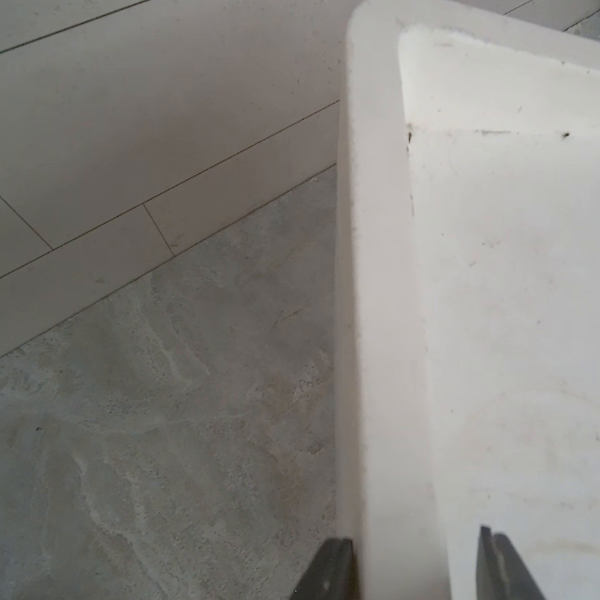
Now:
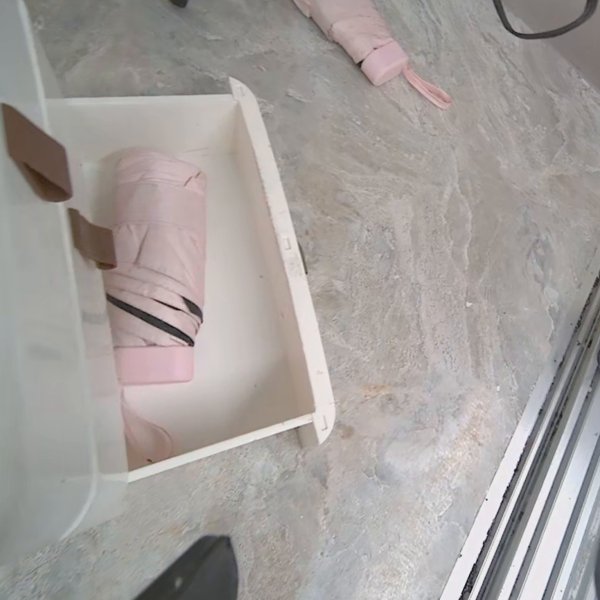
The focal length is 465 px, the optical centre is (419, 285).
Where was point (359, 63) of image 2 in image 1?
out of view
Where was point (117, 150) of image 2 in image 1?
out of view
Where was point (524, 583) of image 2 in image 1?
out of view
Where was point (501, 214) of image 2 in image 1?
out of view
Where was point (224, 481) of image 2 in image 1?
out of view
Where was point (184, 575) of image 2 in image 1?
on the gripper
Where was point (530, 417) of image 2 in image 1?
out of view
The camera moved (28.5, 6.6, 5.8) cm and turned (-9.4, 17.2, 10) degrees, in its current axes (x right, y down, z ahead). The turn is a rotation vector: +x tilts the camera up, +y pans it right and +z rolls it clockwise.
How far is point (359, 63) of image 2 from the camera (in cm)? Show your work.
Match in image 1: out of view, so can't triangulate
Estimated depth ~ 50.3 cm
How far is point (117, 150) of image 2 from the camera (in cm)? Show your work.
Match in image 1: out of view, so can't triangulate
Estimated depth ~ 37.2 cm
